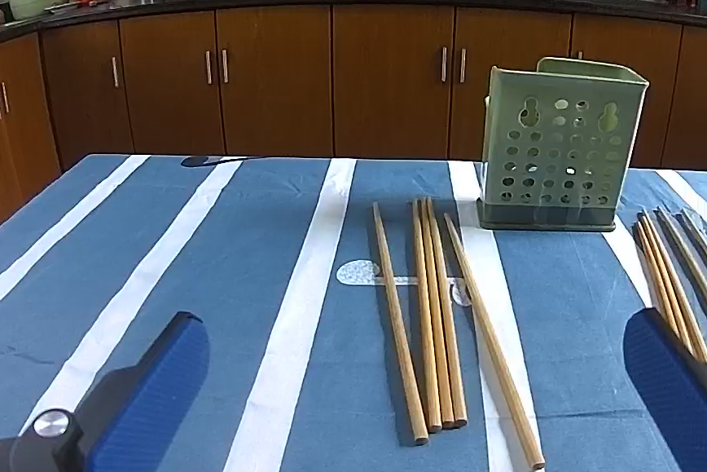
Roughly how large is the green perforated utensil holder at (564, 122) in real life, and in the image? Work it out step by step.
Real size ≈ 15.8 cm
Edges: (555, 229), (570, 59)
Apparent size = √((570 - 555)² + (229 - 59)²) = 171 px
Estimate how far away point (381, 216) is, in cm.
46.4
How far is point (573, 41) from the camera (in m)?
1.539
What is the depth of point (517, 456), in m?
0.228
